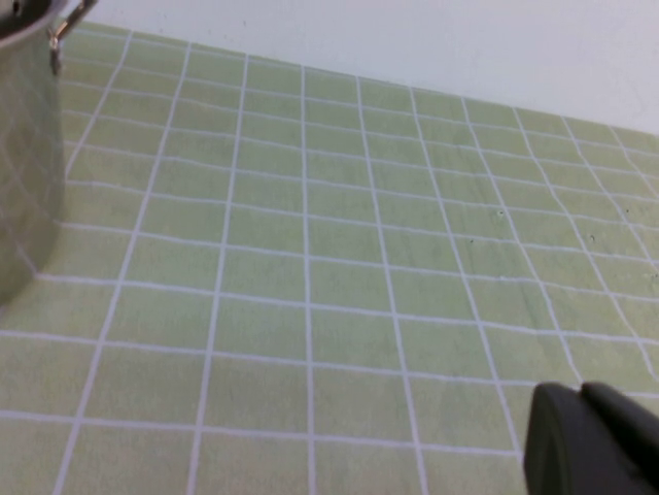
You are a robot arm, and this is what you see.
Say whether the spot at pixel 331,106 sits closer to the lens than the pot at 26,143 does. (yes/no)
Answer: no
